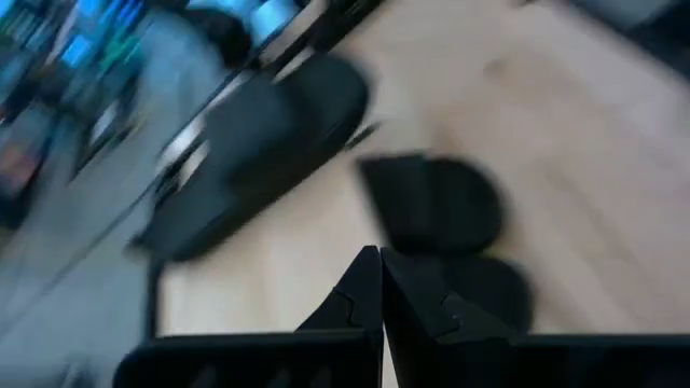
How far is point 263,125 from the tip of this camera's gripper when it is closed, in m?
0.17

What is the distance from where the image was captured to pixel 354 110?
0.26 metres

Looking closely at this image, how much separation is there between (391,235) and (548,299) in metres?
0.14

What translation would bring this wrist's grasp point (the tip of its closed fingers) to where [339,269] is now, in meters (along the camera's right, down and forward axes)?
(-0.021, 0.065, 0.301)

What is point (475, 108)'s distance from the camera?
1.267 feet

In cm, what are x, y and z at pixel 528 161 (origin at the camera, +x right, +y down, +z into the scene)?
(17.1, -3.5, 32.8)

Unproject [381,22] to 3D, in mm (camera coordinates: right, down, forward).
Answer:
(52, -280, 552)

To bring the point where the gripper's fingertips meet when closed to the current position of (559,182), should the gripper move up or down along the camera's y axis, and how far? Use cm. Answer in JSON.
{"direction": "up", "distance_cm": 3.3}

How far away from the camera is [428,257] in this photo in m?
0.31

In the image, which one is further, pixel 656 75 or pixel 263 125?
pixel 656 75

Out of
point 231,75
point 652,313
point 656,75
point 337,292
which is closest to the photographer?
point 337,292

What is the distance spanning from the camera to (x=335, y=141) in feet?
0.85

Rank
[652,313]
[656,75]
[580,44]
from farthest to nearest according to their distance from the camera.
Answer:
[580,44] > [656,75] > [652,313]

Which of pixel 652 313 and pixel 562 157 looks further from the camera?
pixel 562 157

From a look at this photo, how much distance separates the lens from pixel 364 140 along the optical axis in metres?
0.47

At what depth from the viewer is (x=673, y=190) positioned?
0.26 m

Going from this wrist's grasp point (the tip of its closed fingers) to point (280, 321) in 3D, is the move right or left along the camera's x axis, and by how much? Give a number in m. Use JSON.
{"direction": "left", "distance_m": 0.094}

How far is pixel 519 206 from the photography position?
0.32m

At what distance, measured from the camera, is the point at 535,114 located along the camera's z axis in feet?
1.13

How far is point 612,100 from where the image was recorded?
30.6 cm

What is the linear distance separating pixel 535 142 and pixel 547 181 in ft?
0.14

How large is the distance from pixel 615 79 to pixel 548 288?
0.20 metres

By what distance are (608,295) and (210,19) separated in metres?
0.60

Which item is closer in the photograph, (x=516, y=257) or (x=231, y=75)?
(x=516, y=257)

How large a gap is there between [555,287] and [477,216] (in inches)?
3.25

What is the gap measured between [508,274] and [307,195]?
0.29 meters

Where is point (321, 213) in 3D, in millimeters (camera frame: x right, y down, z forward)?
(-35, 21, 462)
